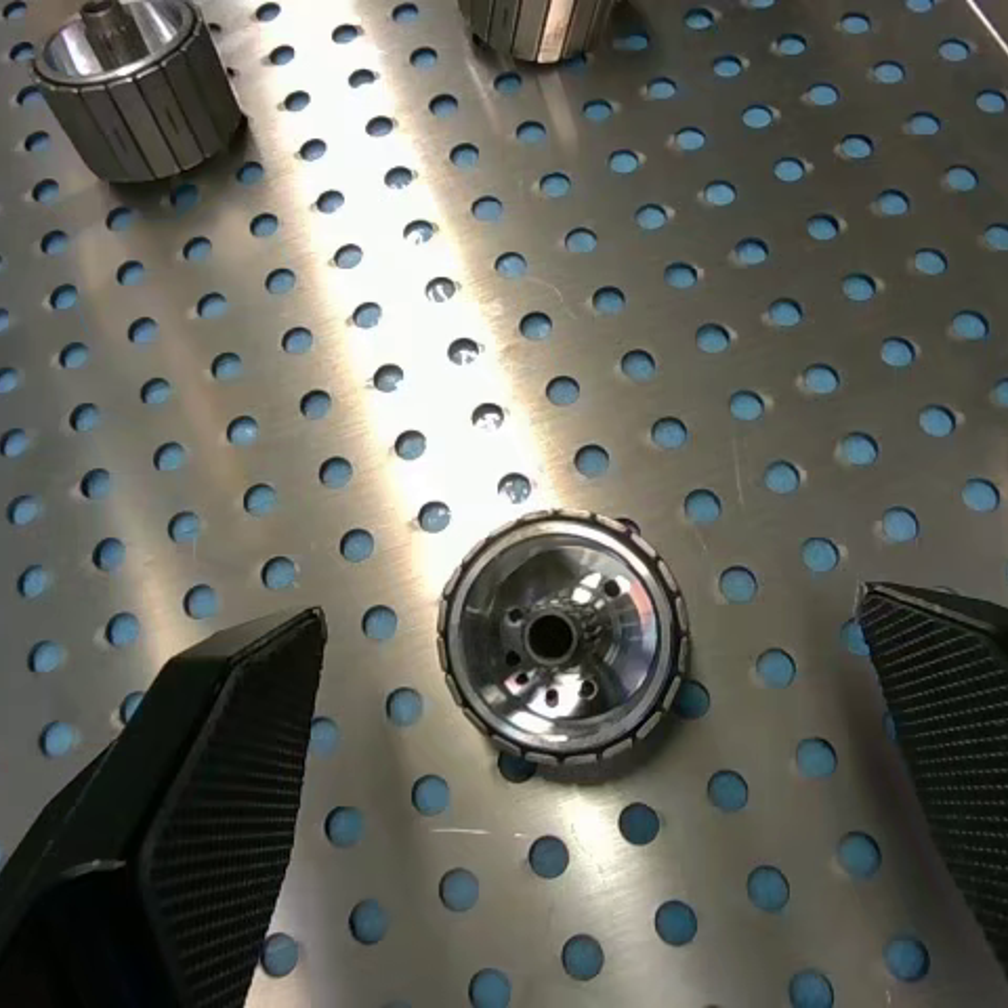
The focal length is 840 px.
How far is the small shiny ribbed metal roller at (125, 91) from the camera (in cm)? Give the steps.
Physical size ~ 3.9 cm
Opposite edges: (61, 124), (213, 47)
Size in the image = sqrt((213 - 61)**2 + (124 - 47)**2) = 170 px
Depth = focal length * physical size / size in the image = 840 * 3.9 / 170 = 19.3 cm
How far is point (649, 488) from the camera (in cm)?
15.5
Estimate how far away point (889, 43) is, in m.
0.190
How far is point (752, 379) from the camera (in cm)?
16.1
